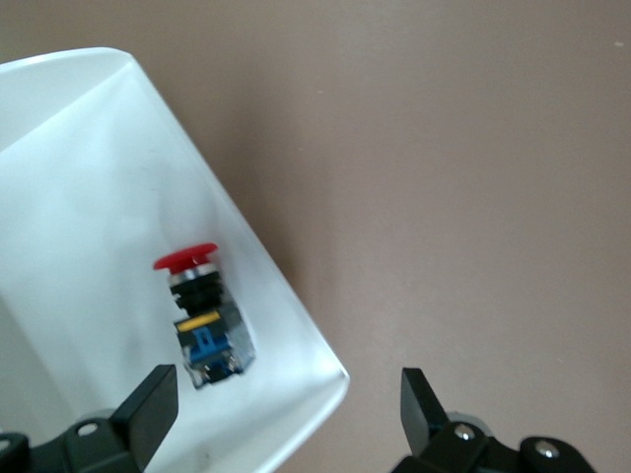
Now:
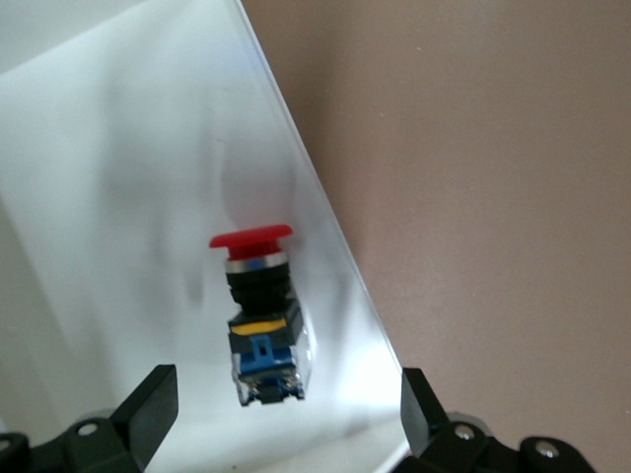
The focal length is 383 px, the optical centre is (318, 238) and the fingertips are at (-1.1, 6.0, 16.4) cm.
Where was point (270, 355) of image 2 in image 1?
[211, 343]
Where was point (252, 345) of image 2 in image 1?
[196, 338]
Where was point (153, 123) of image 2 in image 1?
[97, 186]
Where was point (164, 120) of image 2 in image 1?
[104, 183]
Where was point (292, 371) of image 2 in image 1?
[230, 352]
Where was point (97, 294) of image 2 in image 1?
[71, 329]
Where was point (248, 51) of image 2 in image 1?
[166, 121]
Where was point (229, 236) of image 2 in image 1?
[167, 257]
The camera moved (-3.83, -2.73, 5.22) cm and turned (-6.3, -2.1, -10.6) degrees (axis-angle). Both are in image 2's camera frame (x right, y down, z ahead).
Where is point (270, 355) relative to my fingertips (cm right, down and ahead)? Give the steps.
In image 1: (211, 343)
Lens distortion: small
With the camera's turn undone = (211, 343) rotated by (6.3, 2.1, 10.6) degrees = (215, 279)
Shift in y = 279 - 355 = -76 px
Pixels from centre = 279 - 238 = 41 px
Depth = (focal length · move down - pixels from centre · move ahead) / shift = (383 · (-2.73) - 41 · 5.22) / (-76) = (-1045.59 - 214.02) / (-76) = -1259.61 / (-76) = 16.6 cm
Right of the camera = (x - centre x) · depth / focal length = (270 - 318) · 16.6 / 383 = -2.1 cm
Down from the camera = (y - centre y) · depth / focal length = (355 - 238) · 16.6 / 383 = 5.1 cm
From the fingertips = (right, down, depth) - fingertips = (-2.1, 5.1, 16.6) - (-1.1, 6.0, 16.4) = (-1.0, -0.9, 0.2) cm
Is that point where the fingertips would close? yes
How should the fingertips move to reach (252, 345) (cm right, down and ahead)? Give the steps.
In image 1: (196, 338)
Lens distortion: small
With the camera's turn undone = (196, 338) rotated by (6.3, 2.1, 10.6) degrees = (201, 272)
Shift in y = 272 - 345 = -73 px
Pixels from centre = 272 - 238 = 34 px
Depth = (focal length · move down - pixels from centre · move ahead) / shift = (383 · (-2.73) - 34 · 5.22) / (-73) = (-1045.59 - 177.48) / (-73) = -1223.07 / (-73) = 16.8 cm
Right of the camera = (x - centre x) · depth / focal length = (252 - 318) · 16.8 / 383 = -2.9 cm
Down from the camera = (y - centre y) · depth / focal length = (345 - 238) · 16.8 / 383 = 4.7 cm
From the fingertips = (right, down, depth) - fingertips = (-2.9, 4.7, 16.8) - (-1.1, 6.0, 16.4) = (-1.8, -1.3, 0.4) cm
Is that point where the fingertips would close? maybe
